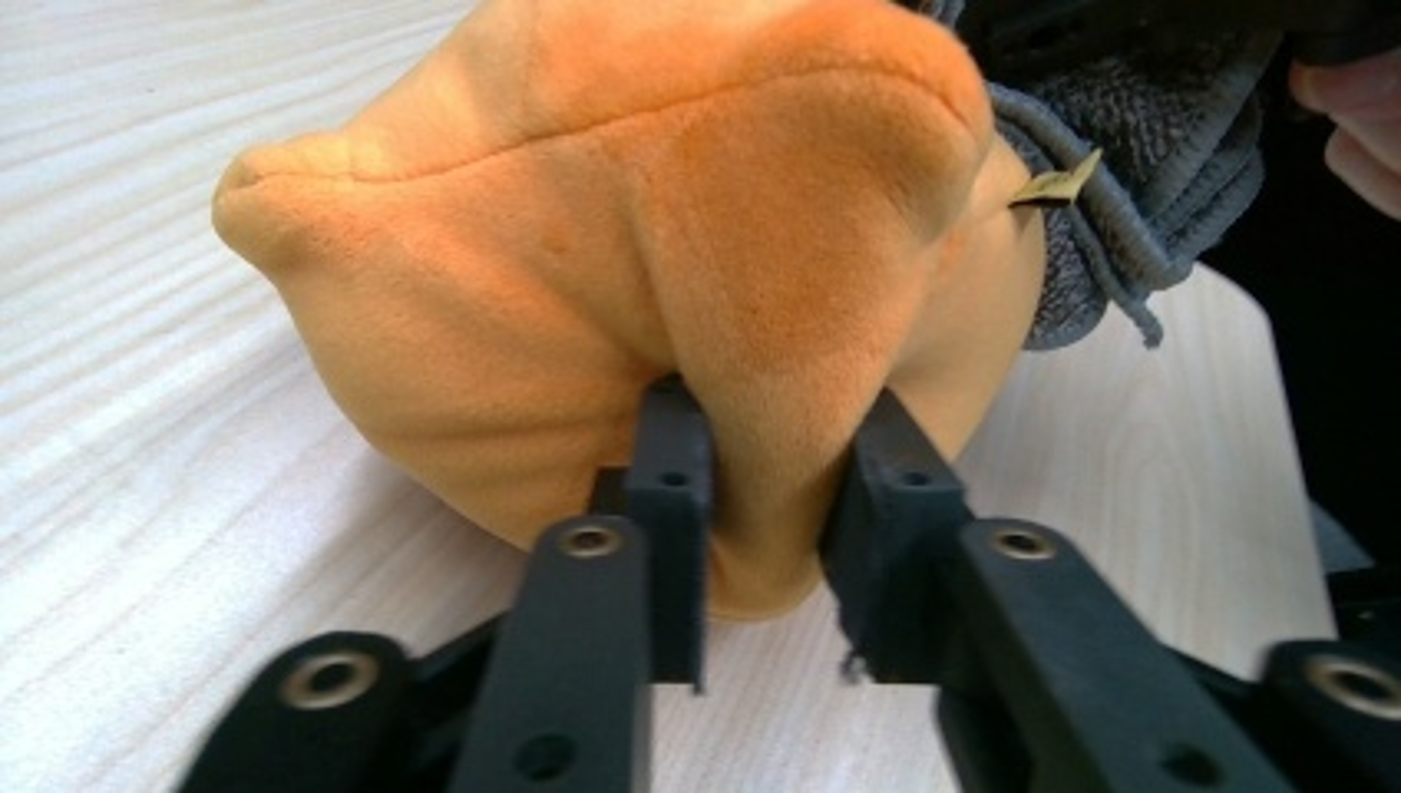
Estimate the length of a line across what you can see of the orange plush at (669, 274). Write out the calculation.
Actual size ~ 9.3 cm
Edges: (398, 464), (973, 63)
Apparent size = sqrt((973 - 398)**2 + (464 - 63)**2) = 701 px
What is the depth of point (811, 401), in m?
0.08
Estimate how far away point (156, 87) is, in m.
0.21
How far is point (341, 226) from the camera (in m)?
0.09
